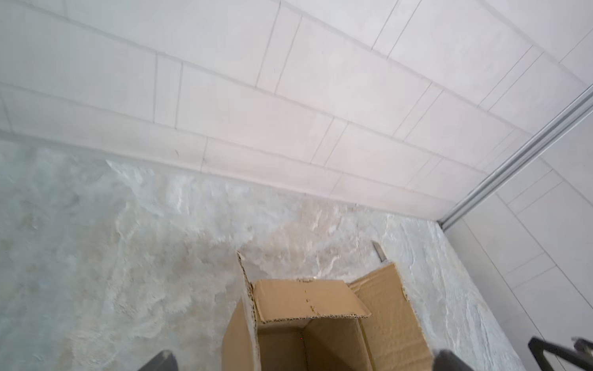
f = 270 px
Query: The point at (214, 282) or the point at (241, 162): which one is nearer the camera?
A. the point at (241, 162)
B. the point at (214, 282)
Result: B.
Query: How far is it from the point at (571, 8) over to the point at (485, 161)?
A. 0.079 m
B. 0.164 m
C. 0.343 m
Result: C.
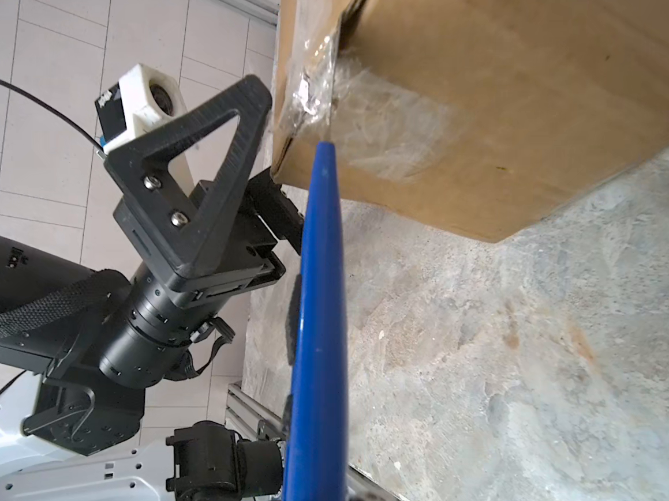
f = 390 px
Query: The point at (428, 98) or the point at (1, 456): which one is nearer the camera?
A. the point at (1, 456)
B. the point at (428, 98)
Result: B.
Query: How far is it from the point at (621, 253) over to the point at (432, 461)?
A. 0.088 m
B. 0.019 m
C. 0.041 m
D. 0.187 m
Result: D.
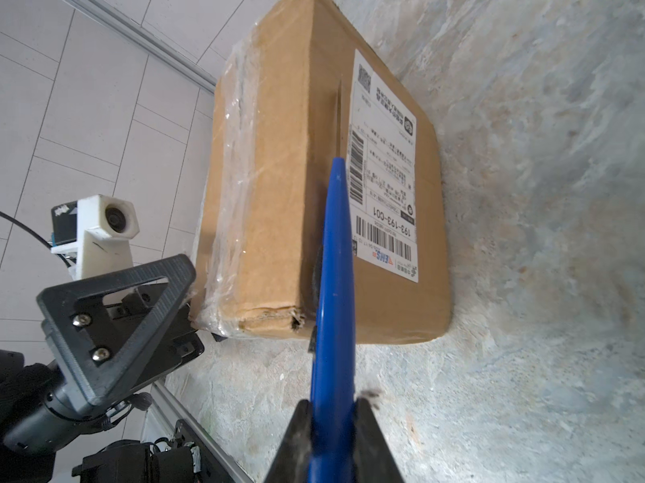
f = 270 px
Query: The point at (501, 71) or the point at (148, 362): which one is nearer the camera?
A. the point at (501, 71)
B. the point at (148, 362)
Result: B.
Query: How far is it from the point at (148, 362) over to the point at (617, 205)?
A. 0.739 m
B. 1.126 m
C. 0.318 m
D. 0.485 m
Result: C.
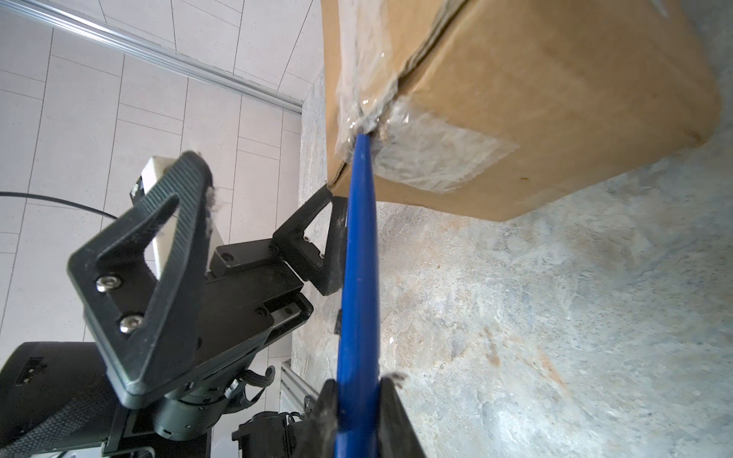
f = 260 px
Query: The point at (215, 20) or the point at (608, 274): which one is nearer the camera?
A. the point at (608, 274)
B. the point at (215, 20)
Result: A.
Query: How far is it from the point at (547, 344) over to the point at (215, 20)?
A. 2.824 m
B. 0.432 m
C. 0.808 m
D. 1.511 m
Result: C.
